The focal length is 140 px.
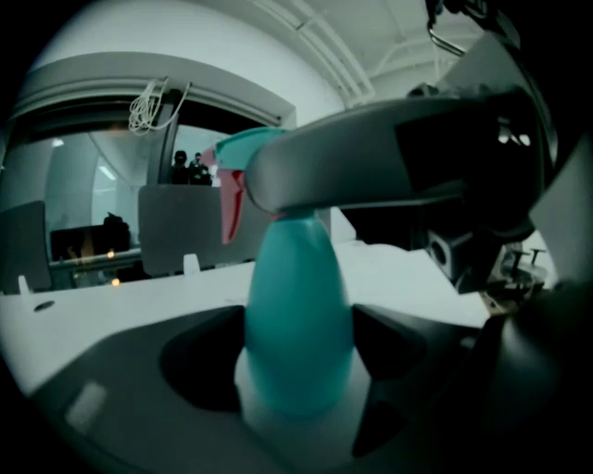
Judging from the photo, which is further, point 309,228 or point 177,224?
point 177,224

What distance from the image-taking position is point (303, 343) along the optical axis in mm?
62

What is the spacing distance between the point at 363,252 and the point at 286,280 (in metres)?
0.572

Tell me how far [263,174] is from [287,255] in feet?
0.133

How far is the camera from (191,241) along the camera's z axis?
1.084ft

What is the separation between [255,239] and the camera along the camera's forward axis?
466 mm

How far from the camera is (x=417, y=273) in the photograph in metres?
0.275

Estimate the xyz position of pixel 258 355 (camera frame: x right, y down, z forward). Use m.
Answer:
(-0.023, 0.068, 0.065)

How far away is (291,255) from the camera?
0.070m

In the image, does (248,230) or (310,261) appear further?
(248,230)

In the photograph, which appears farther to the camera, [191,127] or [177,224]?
[191,127]

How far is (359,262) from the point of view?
0.422m

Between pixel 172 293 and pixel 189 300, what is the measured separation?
6.0 centimetres

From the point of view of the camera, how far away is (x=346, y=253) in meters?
0.567

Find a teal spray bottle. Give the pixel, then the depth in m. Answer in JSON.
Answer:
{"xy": [297, 315], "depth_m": 0.064}

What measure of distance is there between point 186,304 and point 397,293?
372 millimetres

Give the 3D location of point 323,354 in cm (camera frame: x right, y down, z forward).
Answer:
(1.4, 6.3, 6.2)

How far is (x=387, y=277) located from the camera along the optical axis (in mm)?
282
